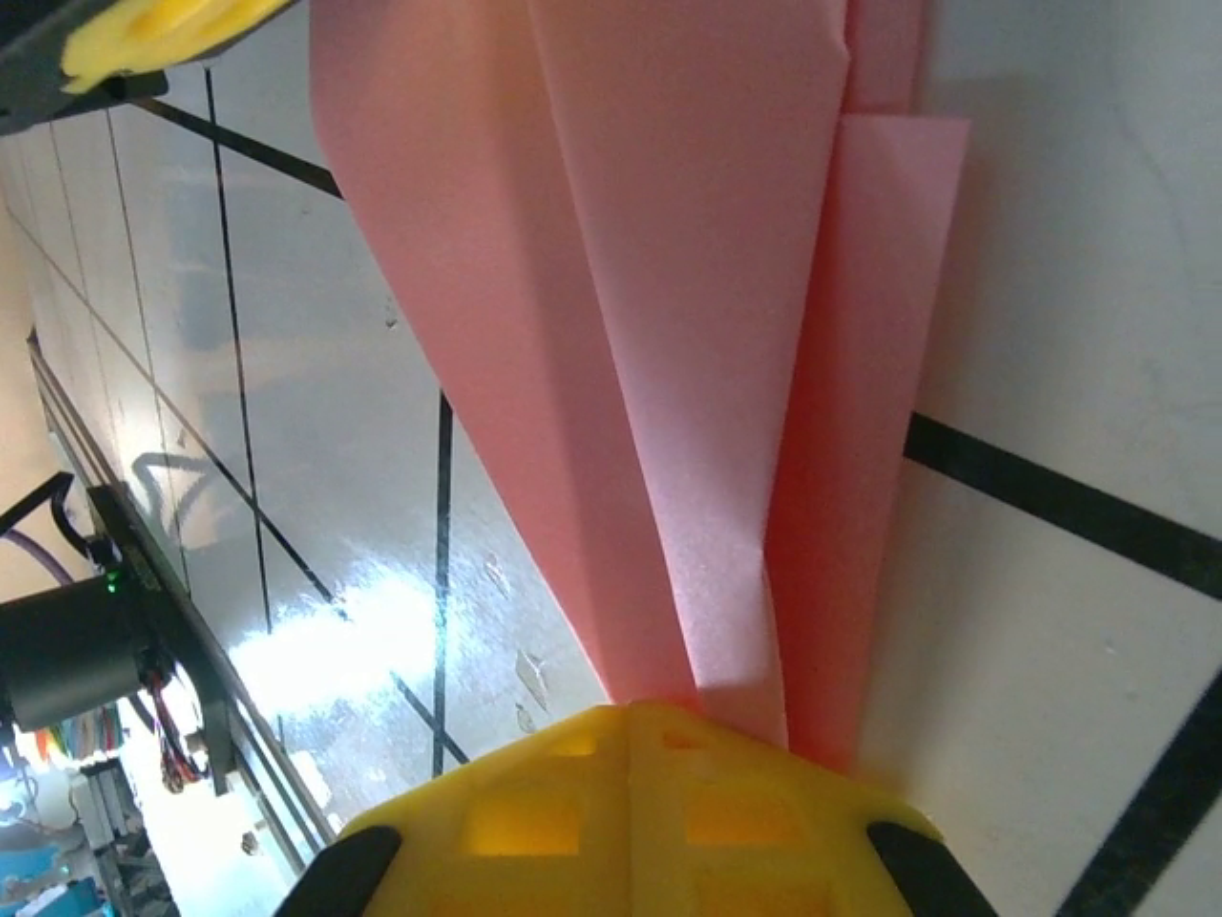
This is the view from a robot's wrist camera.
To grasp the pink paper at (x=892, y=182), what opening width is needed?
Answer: 0.4 in
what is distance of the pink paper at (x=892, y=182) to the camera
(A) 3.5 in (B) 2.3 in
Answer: (B)
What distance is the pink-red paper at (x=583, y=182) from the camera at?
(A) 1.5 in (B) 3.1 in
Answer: (B)
